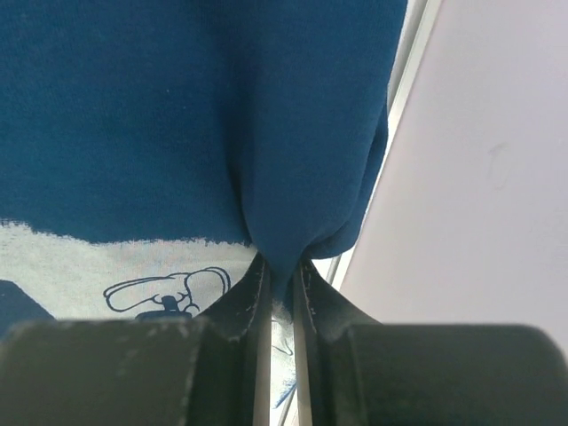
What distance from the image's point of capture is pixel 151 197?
15.7 cm

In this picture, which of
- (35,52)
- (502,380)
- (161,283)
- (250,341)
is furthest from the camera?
(161,283)

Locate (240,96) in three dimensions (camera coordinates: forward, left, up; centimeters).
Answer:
(14.1, 1.8, 4.9)

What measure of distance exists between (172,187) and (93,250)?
0.171ft

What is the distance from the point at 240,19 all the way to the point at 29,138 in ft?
0.31

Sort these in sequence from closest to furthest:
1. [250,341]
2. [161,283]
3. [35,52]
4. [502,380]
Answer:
[502,380]
[250,341]
[35,52]
[161,283]

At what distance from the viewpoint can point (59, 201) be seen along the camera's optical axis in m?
0.15

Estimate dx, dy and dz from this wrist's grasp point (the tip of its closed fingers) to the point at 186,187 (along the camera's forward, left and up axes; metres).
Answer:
(0.009, 0.043, 0.031)

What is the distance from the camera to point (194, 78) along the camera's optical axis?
0.458 feet

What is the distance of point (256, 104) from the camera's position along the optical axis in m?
0.14

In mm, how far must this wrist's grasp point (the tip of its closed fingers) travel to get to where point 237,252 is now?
40

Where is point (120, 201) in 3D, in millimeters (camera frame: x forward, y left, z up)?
(155, 74, 7)

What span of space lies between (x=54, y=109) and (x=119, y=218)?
0.169ft

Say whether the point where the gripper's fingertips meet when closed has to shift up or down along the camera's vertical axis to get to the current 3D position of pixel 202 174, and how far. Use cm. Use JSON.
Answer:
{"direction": "up", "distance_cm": 3.6}

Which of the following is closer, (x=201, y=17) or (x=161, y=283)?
(x=201, y=17)

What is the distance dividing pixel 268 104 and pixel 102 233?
0.10 meters

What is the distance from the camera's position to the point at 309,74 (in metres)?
0.13

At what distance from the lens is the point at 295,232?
0.16 meters

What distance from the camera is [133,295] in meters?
0.18

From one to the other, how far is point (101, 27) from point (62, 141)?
4.7 centimetres

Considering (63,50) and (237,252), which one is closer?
(63,50)

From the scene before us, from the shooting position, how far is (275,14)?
121 mm

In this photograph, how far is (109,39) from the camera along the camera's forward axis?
4.92 inches

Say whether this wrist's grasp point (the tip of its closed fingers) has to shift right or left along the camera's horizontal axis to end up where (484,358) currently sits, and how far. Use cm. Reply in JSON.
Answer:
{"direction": "right", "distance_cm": 2.0}

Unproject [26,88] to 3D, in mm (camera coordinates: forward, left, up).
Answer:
(126, 94, 46)
